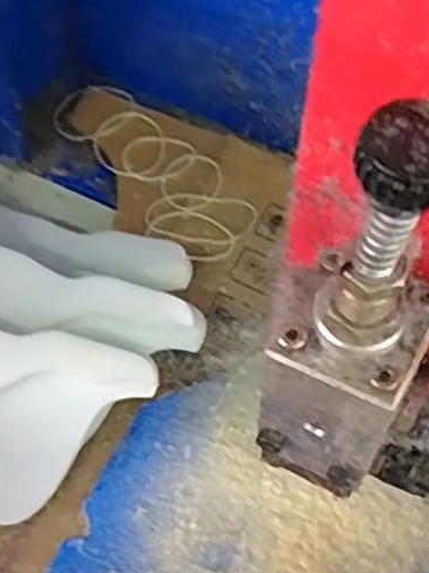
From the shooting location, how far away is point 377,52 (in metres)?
0.150

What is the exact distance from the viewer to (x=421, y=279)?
0.190 m

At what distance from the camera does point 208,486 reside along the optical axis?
0.479 metres

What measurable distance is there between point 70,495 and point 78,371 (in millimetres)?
84

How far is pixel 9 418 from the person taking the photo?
0.465 m

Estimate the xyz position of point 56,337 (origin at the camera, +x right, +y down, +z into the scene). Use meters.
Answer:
(-0.095, 0.032, 0.467)

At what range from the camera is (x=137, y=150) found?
62.2 cm

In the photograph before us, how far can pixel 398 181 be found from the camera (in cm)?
13.4

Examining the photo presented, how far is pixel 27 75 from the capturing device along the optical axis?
0.656 meters

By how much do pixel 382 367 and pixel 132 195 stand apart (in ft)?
1.453

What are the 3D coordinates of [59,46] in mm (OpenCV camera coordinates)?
(-124, -185, 668)

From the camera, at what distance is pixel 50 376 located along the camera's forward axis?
18.33 inches

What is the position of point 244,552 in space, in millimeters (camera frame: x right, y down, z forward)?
(18, 166, 456)

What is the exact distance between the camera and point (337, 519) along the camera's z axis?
1.535 ft
